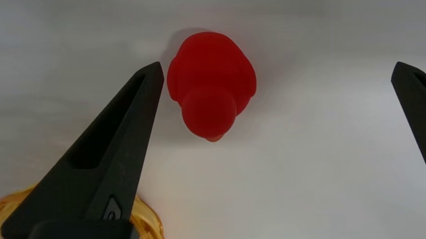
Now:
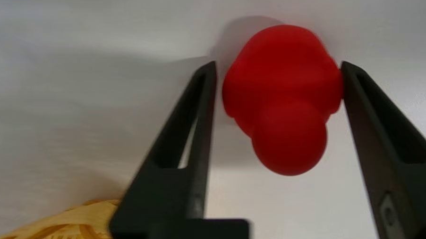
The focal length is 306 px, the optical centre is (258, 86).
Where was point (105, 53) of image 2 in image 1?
[83, 61]
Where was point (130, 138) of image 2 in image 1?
hidden
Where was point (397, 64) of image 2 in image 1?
[299, 57]
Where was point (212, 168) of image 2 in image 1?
[170, 146]
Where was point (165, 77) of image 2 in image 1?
[127, 76]
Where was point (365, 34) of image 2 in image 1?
[270, 35]
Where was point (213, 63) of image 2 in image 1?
[158, 63]
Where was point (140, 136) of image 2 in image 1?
hidden
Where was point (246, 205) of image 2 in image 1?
[201, 178]
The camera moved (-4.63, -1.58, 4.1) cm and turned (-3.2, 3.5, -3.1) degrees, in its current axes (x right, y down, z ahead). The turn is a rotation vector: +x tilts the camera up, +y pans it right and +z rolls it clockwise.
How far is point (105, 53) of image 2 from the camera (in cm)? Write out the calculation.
Match in image 1: (83, 61)
Lens distortion: small
Without the rotation = (83, 61) rotated by (3.2, -3.5, 3.1) degrees = (58, 32)
Parallax in x = 58 - 105 = -47 px
Pixels from centre = 58 - 258 = -200 px
Depth = (focal length * move right - pixels from centre * move ahead) / parallax = (306 * (-4.63) - (-200) * 4.1) / (-47) = (-1416.78 - (-820)) / (-47) = -596.78 / (-47) = 12.7 cm
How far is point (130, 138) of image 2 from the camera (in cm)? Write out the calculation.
Match in image 1: hidden, so can't triangulate
Depth by eye: about 14.1 cm
